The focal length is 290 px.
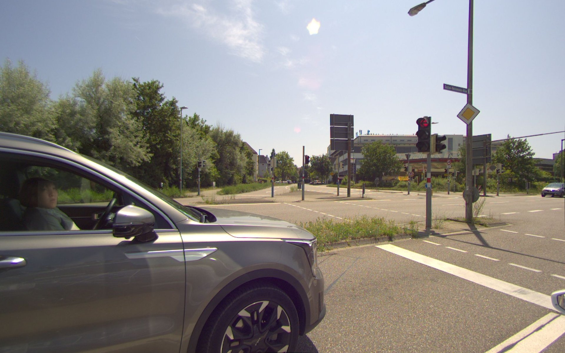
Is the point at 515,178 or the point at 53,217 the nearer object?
the point at 53,217

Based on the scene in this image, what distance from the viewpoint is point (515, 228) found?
359 inches

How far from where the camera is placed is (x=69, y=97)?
20.9 metres

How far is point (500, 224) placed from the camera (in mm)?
9727

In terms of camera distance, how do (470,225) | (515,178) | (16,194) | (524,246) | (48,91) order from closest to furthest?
1. (16,194)
2. (524,246)
3. (470,225)
4. (48,91)
5. (515,178)

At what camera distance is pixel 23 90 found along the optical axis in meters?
17.3

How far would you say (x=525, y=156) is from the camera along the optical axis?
166 ft

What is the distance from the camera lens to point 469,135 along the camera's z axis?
33707 mm

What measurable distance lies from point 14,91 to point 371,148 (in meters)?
53.8

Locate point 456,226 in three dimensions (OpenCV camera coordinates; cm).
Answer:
(553, 147, 932)

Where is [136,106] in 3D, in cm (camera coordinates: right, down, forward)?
(-1234, -580, 2409)

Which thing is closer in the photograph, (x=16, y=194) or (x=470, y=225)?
(x=16, y=194)

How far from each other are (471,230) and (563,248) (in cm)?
216

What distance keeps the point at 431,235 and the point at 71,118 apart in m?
23.9

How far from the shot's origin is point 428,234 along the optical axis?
25.9ft

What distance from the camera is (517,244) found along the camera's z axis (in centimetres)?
690

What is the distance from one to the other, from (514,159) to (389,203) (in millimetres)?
48654

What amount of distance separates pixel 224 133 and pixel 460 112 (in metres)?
36.7

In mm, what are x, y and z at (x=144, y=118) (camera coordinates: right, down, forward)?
(-12945, -5330, 26754)

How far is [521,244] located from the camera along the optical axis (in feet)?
22.7

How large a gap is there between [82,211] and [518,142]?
6465 centimetres

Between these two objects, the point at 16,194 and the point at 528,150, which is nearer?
the point at 16,194

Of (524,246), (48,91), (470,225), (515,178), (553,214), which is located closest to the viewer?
(524,246)
